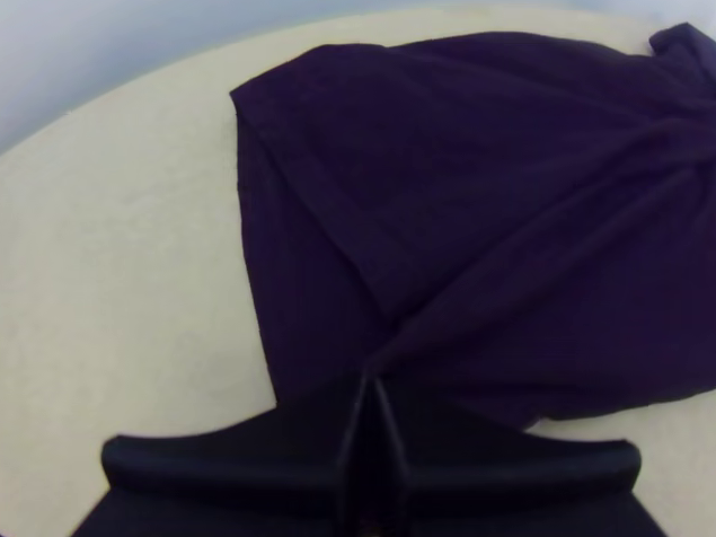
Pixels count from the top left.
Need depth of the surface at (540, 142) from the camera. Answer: About 191 mm from the camera.
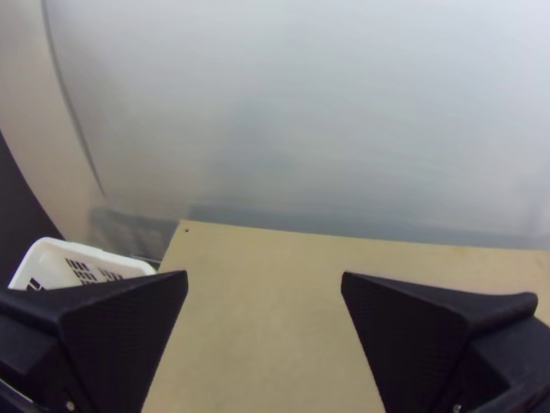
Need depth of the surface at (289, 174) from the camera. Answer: About 571 mm from the camera.
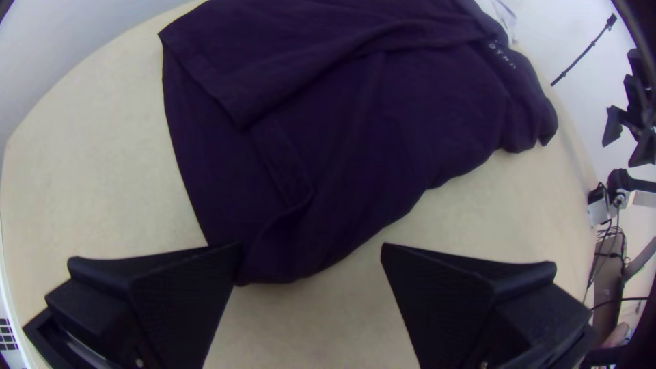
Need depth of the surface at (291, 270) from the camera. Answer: About 126 mm from the camera.
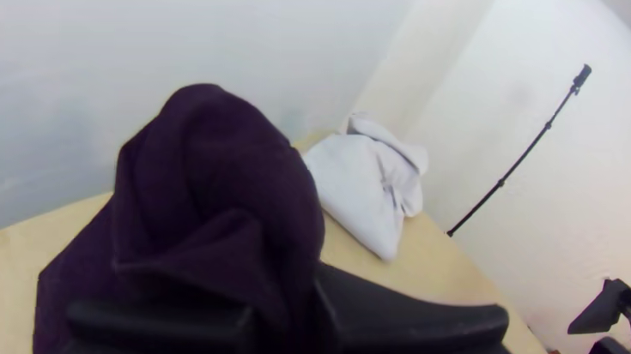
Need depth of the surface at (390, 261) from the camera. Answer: About 405 mm from the camera.
